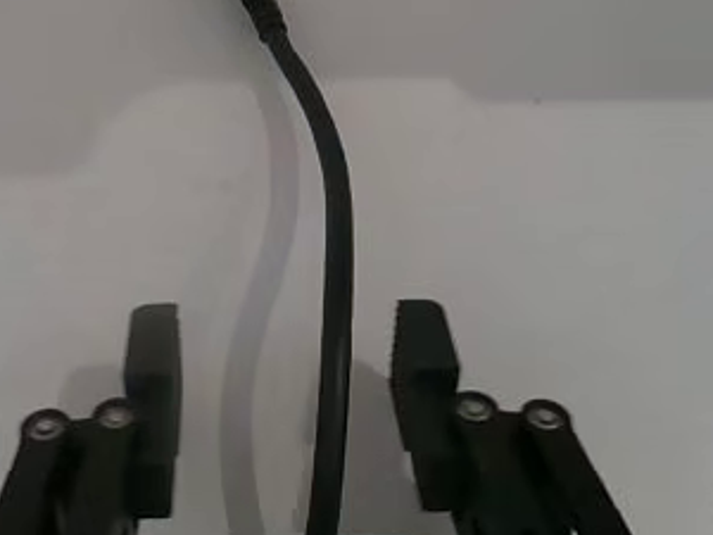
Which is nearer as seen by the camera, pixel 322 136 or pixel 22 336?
pixel 22 336

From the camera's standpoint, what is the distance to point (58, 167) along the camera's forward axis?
0.673 feet

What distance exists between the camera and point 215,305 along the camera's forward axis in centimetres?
18.7

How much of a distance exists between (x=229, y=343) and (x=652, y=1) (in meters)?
0.137

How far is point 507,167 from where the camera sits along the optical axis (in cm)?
20.9

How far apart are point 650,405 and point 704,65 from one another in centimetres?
9.0

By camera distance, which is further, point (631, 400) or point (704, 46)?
point (704, 46)

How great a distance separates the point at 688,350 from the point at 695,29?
0.088 meters

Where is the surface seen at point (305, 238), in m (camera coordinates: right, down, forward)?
(-0.011, -0.006, 0.197)

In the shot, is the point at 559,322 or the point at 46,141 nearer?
the point at 559,322

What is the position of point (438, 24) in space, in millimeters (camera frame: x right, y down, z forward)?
(19, -59, 232)

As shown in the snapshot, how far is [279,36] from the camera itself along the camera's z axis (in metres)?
0.220

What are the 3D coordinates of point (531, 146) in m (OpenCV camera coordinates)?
(0.038, -0.027, 0.212)

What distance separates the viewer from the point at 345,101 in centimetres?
21.8

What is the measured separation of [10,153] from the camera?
20.7cm

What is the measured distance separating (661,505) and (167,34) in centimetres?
15.2

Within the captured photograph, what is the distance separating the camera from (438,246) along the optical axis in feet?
0.646

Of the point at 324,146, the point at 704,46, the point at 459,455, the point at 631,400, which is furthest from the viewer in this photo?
the point at 704,46

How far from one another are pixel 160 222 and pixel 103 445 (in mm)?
69

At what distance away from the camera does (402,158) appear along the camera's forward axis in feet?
0.686

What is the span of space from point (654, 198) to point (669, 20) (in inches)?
2.17

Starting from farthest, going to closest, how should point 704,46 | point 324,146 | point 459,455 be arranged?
point 704,46 > point 324,146 > point 459,455

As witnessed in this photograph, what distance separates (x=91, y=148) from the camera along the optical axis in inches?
8.19
